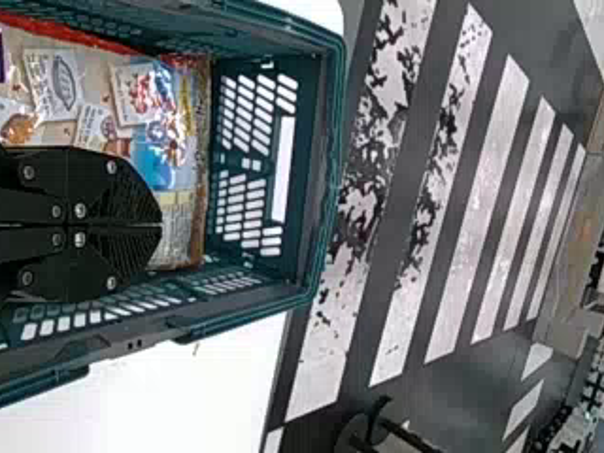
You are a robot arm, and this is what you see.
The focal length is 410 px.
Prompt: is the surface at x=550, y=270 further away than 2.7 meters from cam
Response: yes

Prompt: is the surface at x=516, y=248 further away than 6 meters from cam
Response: no

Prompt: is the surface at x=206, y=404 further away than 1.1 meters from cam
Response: no

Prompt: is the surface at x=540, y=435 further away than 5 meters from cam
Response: yes

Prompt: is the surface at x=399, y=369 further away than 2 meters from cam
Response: yes

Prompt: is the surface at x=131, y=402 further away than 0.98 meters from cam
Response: no

